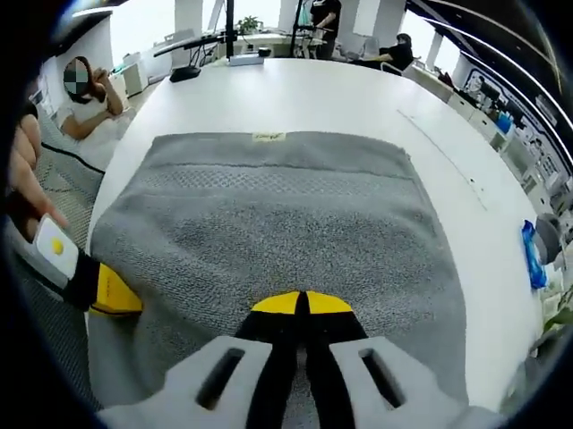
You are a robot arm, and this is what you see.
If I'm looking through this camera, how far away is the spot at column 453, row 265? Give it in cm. 13.9cm
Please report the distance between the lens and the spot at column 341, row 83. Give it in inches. 15.6in
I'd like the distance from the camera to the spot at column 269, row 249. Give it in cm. 13.2cm
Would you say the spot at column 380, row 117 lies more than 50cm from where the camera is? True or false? false
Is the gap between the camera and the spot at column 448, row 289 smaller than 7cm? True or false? false
